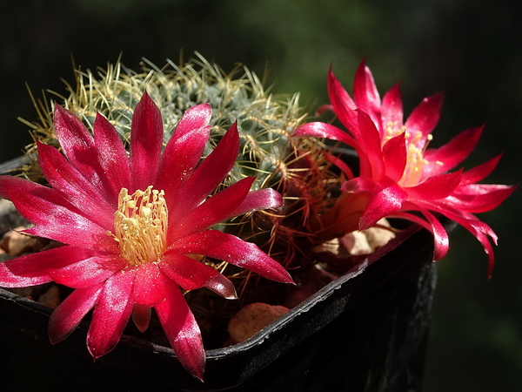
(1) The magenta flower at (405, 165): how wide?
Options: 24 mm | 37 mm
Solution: 37 mm
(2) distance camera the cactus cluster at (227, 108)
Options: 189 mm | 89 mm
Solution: 189 mm
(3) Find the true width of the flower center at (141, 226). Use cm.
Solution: 0.8 cm
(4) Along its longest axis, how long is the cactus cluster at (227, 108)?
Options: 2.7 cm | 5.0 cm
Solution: 5.0 cm
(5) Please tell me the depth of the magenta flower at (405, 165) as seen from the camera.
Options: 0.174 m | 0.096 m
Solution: 0.174 m
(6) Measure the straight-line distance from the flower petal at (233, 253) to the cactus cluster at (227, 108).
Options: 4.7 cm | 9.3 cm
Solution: 4.7 cm
